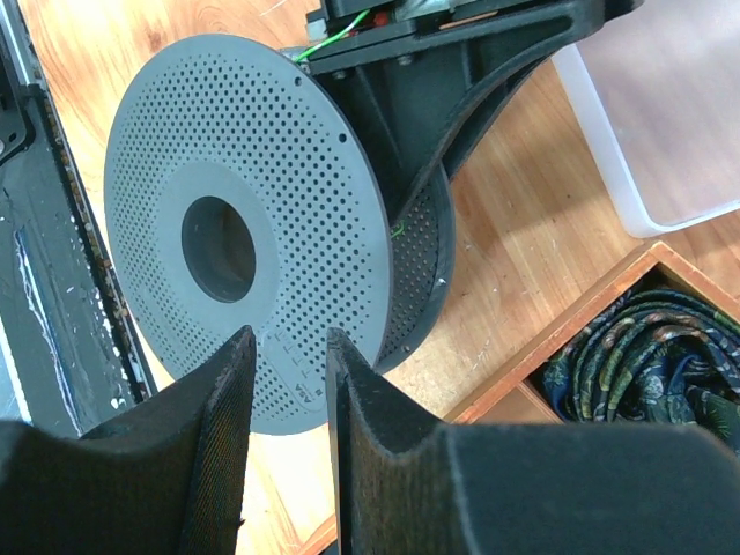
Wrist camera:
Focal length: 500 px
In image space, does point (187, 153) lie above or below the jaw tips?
Point (187, 153) appears above the jaw tips in the frame.

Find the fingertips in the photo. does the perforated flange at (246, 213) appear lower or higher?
In the photo, the perforated flange at (246, 213) appears higher than the fingertips.

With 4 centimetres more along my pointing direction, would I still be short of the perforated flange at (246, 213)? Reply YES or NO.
YES.

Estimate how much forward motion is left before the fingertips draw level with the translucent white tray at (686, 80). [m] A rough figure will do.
0.16 metres.

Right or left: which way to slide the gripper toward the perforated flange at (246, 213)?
Should be left.

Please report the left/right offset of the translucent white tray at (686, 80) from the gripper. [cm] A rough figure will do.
20 centimetres right, more or less.

